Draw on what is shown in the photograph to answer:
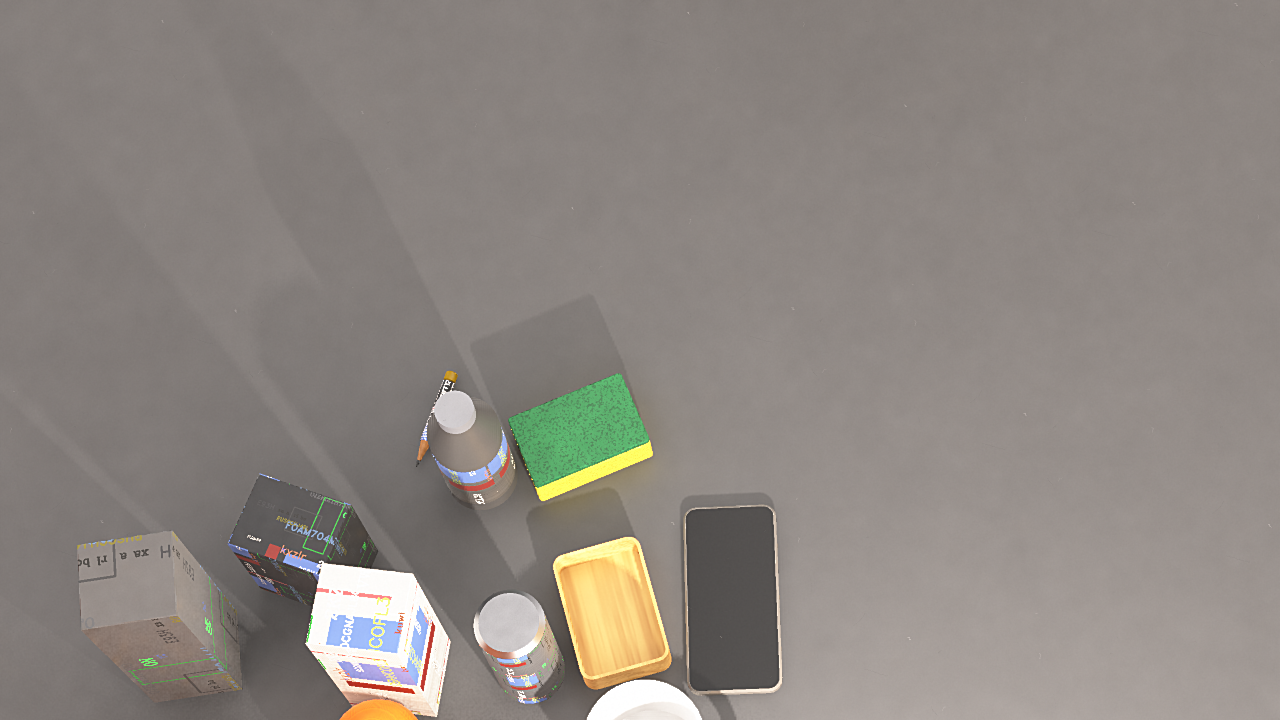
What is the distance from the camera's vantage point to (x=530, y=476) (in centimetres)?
202.9

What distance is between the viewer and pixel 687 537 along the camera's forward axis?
2.000m

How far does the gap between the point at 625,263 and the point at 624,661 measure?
341 mm

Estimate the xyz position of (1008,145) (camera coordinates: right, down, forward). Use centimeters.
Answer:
(30.7, -17.9, 211.6)

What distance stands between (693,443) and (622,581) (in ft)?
0.421

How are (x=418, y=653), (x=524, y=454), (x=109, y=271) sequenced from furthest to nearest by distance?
(x=109, y=271) → (x=524, y=454) → (x=418, y=653)

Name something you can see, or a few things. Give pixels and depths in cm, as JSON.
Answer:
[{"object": "box", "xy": [159, 616], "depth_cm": 180.9}, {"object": "tray", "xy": [612, 613], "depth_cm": 198.7}]

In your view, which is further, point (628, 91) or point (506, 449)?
point (628, 91)

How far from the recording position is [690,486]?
2025 millimetres

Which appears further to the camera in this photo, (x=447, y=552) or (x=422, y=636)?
(x=447, y=552)

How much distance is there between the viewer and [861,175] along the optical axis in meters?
2.117

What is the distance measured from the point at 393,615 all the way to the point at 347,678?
0.103 m

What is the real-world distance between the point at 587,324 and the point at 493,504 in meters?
0.173

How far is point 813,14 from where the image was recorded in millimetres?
2180

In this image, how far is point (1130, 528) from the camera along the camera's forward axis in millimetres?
1980

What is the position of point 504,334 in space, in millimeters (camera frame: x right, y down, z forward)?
(-112, -21, 2090)

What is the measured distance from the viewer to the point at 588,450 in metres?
2.004

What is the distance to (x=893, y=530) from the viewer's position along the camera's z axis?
6.548 ft
